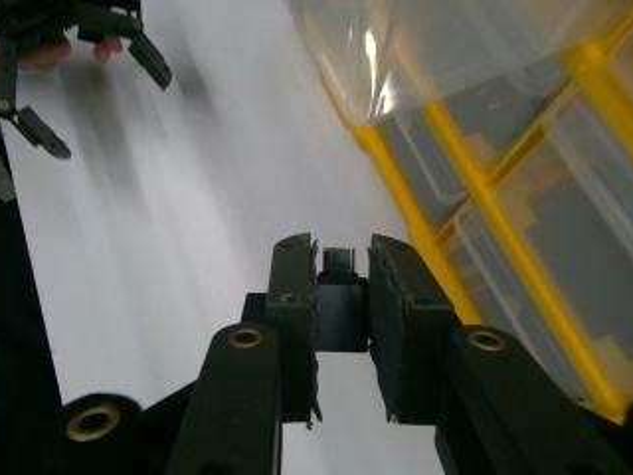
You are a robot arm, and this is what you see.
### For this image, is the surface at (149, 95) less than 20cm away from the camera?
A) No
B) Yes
A)

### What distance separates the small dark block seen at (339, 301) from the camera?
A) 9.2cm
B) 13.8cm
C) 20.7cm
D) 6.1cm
A)

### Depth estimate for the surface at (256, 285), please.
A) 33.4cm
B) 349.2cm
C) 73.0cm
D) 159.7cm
A)

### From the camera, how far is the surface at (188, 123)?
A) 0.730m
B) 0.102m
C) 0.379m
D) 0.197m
C)

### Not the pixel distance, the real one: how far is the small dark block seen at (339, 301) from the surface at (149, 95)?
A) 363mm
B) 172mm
A)

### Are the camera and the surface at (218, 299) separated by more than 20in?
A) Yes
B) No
B)

